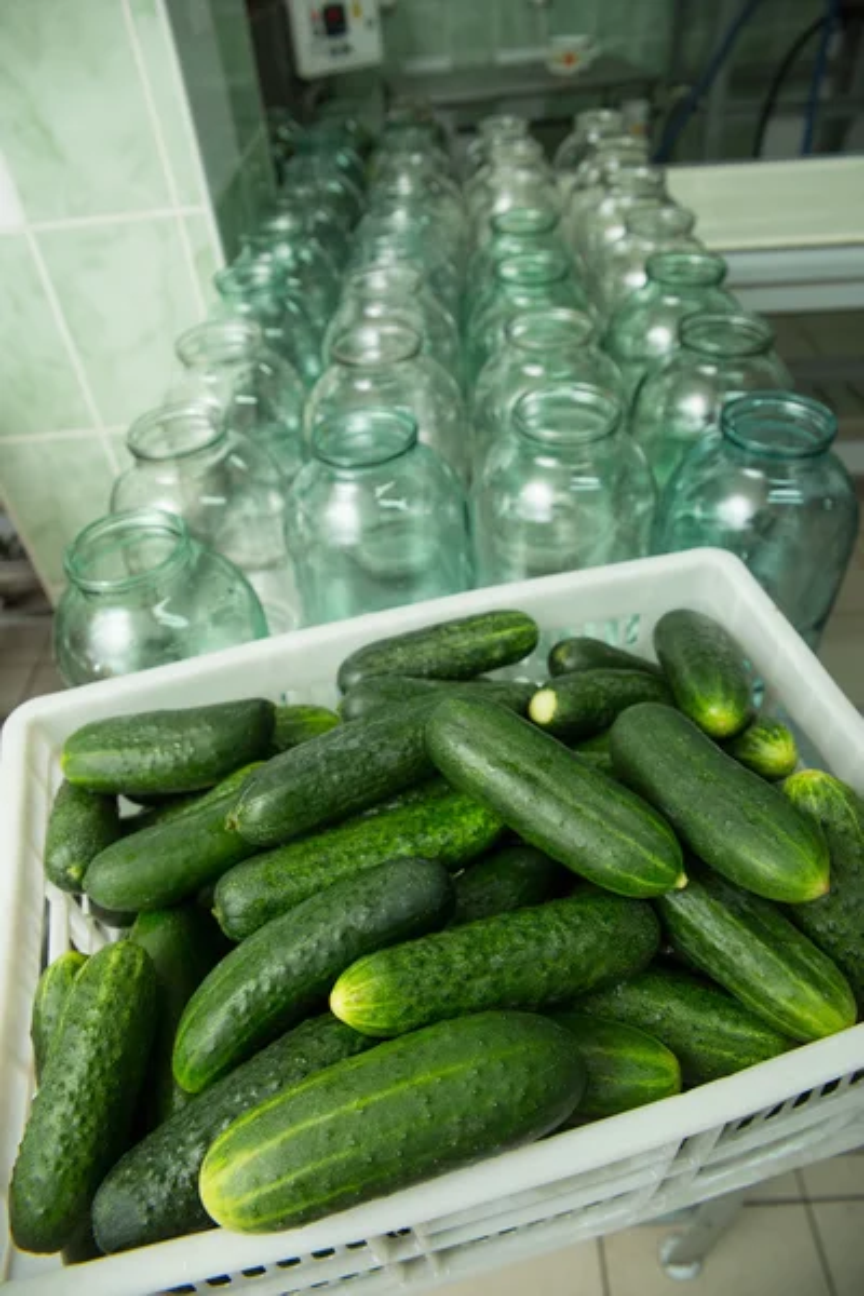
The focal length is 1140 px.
Q: What would you say the width of the glass jar near <770, 502> is?
A: 16.7 cm
